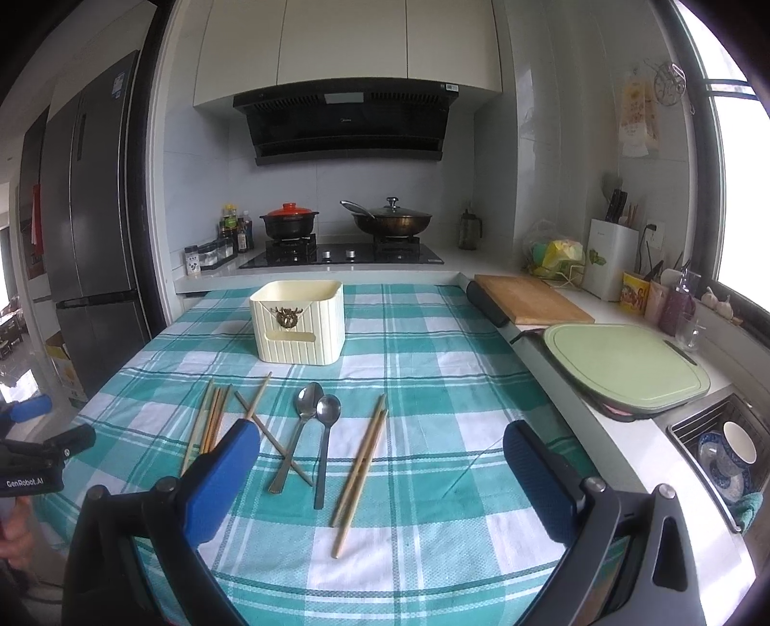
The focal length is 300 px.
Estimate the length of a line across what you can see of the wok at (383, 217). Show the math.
Actual size ≈ 30.2 cm
Opposite edges: (353, 217), (431, 217)
Size in pixels = 431 - 353 = 78 px
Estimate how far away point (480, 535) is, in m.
0.237
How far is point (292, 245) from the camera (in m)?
1.137
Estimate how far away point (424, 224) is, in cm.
109.9
